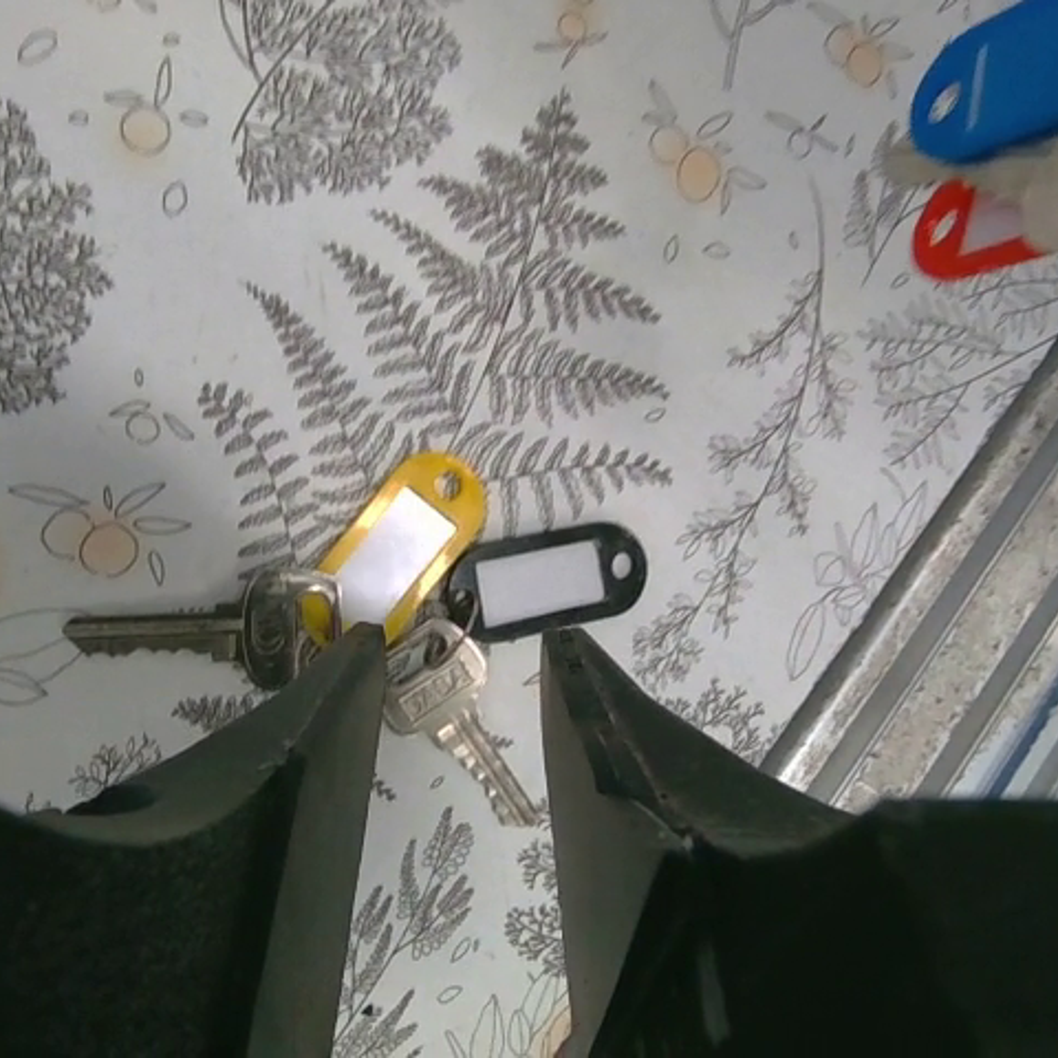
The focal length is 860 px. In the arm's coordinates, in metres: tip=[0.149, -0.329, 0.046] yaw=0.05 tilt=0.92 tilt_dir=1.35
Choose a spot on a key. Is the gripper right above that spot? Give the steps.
Key: pixel (437, 666)
Spot straight below the gripper: (405, 627)
Error right in the picture ≈ 0.008 m
Error up in the picture ≈ -0.008 m
Picture right, in the arm's axes = (cos(yaw), sin(yaw)) = (cos(0.05), sin(0.05)) = (0.999, 0.050)
Picture up, in the arm's axes = (-sin(yaw), cos(yaw)) = (-0.050, 0.999)
Move = error right × picture right + error up × picture up = 0.008 × (0.999, 0.050) + (-0.008) × (-0.050, 0.999) = (0.008, -0.008) m
Target = tip + move = (0.149, -0.329) + (0.008, -0.008) = (0.157, -0.337) m
Distance to move = √(0.008² + (-0.008)²) = 0.011 m
Lined up (within 0.02 m)? 0.011 < 0.02, so yes
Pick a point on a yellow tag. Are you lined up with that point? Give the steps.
Yellow tag: pixel (422, 519)
Spot straight below the gripper: (405, 627)
Error right in the picture ≈ 0.003 m
Error up in the picture ≈ 0.023 m
Picture right, in the arm's axes = (cos(yaw), sin(yaw)) = (cos(0.05), sin(0.05)) = (0.999, 0.050)
Picture up, in the arm's axes = (-sin(yaw), cos(yaw)) = (-0.050, 0.999)
Move = error right × picture right + error up × picture up = 0.003 × (0.999, 0.050) + 0.023 × (-0.050, 0.999) = (0.002, 0.023) m
Target = tip + move = (0.149, -0.329) + (0.002, 0.023) = (0.151, -0.306) m
Distance to move = √(0.002² + 0.023²) = 0.023 m
Lined up (within 0.02 m)? 0.023 ≥ 0.02, so no
